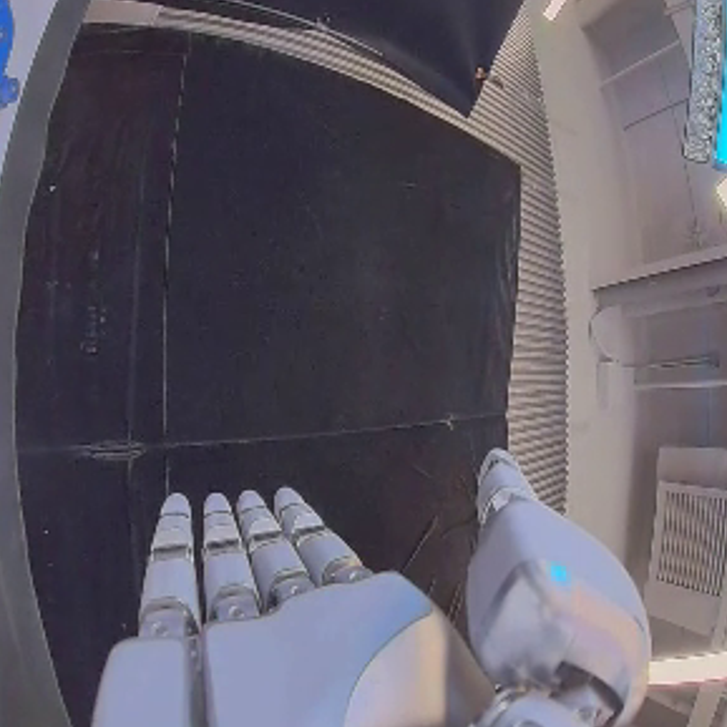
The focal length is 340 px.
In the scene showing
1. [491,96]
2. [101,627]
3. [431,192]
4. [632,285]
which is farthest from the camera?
[632,285]

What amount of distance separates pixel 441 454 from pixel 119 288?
1.042 meters

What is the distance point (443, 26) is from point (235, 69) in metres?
0.702

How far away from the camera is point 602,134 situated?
2074mm

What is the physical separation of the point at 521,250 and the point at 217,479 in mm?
1422

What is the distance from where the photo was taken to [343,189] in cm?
93.5

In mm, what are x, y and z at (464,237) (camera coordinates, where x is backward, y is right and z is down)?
(-1181, 362, -369)

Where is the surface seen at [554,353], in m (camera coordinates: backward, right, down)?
(-1.556, 0.958, -0.046)

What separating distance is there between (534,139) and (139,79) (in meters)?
1.787

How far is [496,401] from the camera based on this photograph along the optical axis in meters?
1.297

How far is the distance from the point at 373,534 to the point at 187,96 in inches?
44.18

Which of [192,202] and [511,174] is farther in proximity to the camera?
[511,174]

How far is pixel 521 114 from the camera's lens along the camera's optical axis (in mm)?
1527

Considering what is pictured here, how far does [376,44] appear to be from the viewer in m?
0.971

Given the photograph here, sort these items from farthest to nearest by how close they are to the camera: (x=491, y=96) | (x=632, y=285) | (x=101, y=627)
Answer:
(x=632, y=285), (x=491, y=96), (x=101, y=627)

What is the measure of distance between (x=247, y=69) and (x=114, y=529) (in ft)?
3.286

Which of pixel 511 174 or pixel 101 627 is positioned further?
pixel 511 174

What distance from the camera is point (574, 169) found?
5.898 feet

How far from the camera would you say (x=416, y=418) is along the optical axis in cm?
110.1

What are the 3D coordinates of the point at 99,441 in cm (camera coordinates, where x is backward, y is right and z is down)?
(-66.4, -62.5, 14.1)

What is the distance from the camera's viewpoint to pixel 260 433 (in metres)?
0.855

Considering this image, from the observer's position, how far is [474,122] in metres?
1.320

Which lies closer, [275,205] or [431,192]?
[275,205]
